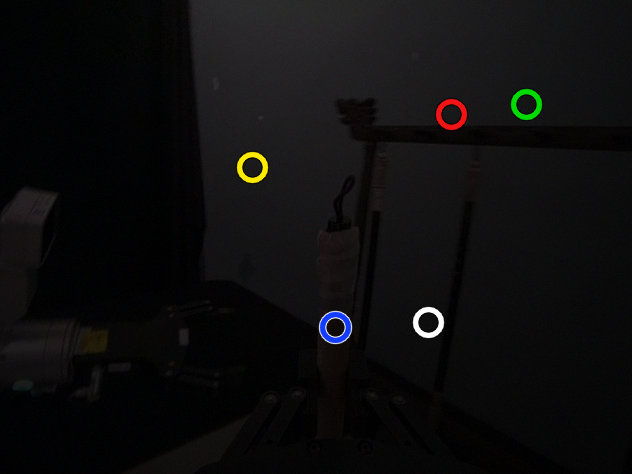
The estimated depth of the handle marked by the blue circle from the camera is 5.5in.
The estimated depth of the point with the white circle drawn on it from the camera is 21.0in.
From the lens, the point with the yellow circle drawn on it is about 31.7in away.
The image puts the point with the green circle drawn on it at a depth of 16.0in.
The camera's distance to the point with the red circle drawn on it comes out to 18.5in.
